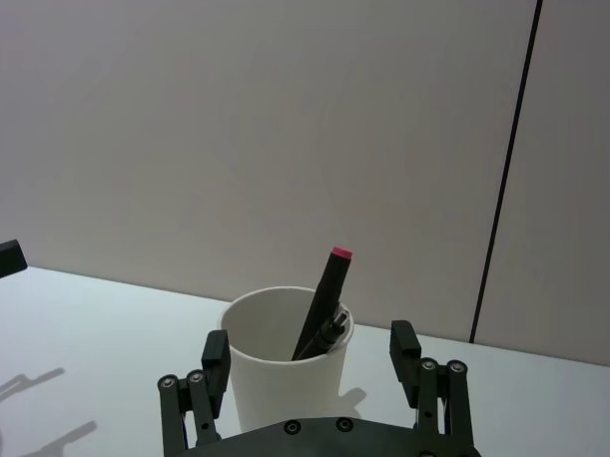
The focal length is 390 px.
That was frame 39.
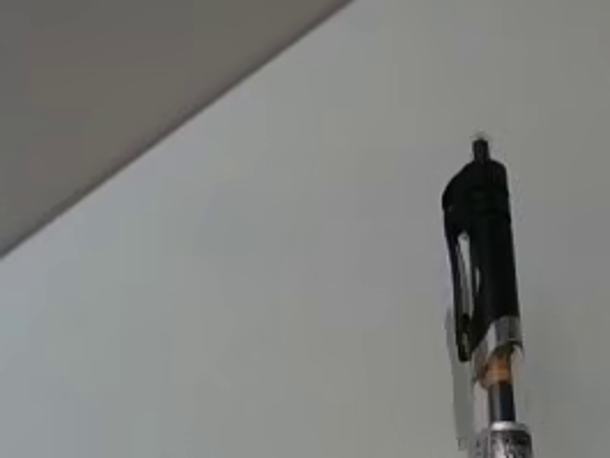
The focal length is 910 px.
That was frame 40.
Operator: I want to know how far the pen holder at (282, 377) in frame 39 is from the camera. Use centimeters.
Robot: 23.0 centimetres.
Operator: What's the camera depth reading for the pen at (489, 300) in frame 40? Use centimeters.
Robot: 17.8 centimetres.
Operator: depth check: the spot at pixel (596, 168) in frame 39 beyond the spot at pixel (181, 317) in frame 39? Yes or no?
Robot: No.
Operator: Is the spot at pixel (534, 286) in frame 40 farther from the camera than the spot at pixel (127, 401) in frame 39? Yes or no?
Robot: No.
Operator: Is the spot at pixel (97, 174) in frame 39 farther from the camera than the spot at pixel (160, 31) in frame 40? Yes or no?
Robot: Yes.
